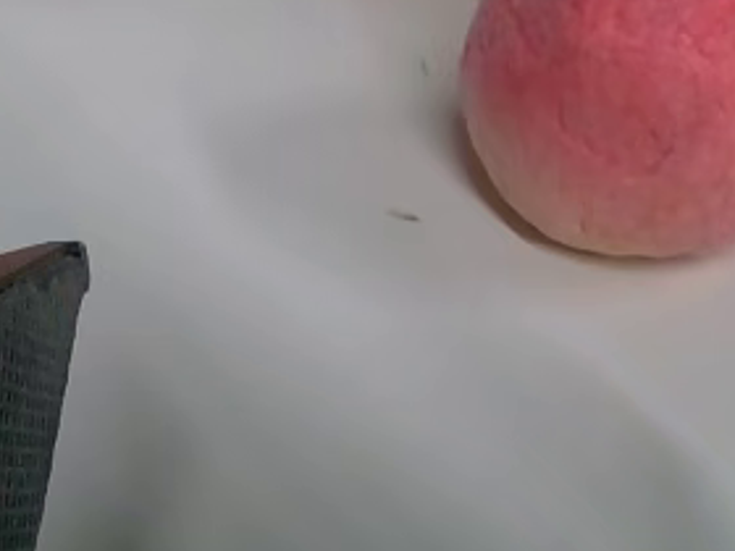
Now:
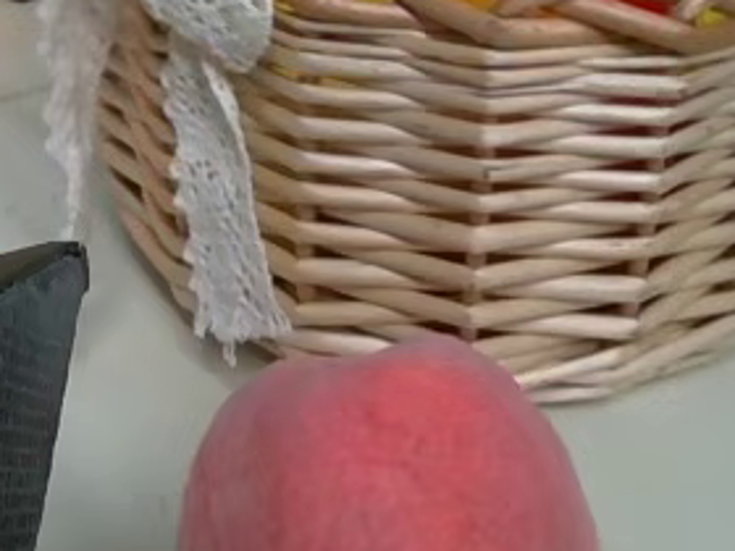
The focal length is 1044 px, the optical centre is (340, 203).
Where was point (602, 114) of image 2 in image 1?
out of view
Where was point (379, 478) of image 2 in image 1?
out of view
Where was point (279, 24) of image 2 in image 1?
out of view
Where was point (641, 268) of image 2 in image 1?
out of view
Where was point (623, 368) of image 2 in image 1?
out of view
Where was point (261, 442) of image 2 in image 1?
out of view
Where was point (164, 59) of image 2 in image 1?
out of view
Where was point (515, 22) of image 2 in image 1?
out of view
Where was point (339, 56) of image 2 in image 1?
out of view
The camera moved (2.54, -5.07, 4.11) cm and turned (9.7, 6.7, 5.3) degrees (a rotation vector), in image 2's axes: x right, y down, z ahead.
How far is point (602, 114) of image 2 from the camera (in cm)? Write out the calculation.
Same point in image 1: out of view, so can't triangulate
Estimated depth ≈ 18.7 cm
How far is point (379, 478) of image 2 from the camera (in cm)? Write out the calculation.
Same point in image 1: out of view, so can't triangulate
Estimated depth ≈ 13.5 cm
